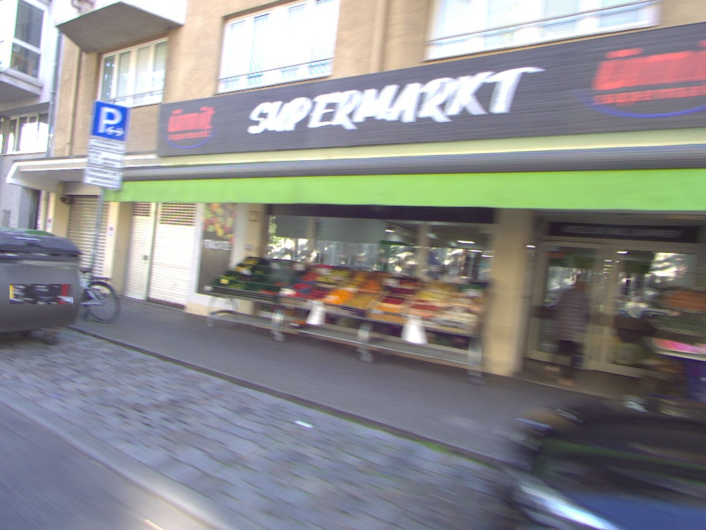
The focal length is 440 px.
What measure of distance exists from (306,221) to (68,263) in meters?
5.33

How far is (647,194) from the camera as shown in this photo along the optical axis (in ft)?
12.5

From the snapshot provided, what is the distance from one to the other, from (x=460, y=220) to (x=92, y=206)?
11.1 m

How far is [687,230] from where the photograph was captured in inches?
280

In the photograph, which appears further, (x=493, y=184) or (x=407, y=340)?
(x=407, y=340)

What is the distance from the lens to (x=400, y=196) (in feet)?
16.1

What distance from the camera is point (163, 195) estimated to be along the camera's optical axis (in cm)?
690

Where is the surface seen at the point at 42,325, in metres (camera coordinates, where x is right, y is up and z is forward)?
(-4.04, -0.75, 5.47)

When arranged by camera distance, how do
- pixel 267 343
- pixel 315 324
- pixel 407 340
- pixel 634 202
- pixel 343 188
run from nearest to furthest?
1. pixel 634 202
2. pixel 343 188
3. pixel 407 340
4. pixel 315 324
5. pixel 267 343

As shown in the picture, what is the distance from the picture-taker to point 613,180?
3.95 meters

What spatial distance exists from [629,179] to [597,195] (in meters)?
0.26

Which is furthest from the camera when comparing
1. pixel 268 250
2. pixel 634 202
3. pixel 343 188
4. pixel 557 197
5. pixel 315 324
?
pixel 268 250

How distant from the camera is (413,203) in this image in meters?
4.80

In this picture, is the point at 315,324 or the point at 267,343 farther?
the point at 267,343

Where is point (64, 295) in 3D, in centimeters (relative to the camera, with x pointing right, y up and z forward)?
(-390, -40, 569)

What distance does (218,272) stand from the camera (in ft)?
30.5

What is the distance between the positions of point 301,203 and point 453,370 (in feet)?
10.8

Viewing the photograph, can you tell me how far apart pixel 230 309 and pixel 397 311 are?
167 inches

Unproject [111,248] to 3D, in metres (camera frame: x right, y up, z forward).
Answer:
(-6.47, 0.42, 11.37)

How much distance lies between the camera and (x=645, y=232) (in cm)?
737

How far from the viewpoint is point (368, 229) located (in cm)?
1286

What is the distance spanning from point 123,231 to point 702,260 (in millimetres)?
12437

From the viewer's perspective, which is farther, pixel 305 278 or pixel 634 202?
pixel 305 278
